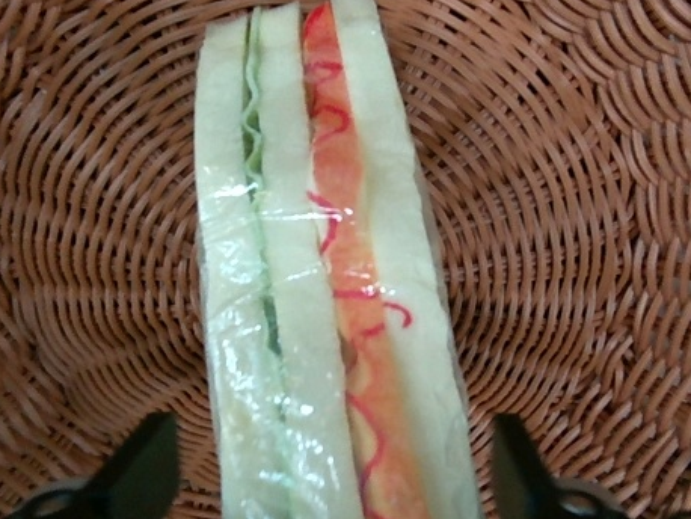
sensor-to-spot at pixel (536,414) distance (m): 0.22
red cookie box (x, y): red cookie box not visible
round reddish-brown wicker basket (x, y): (622,174)
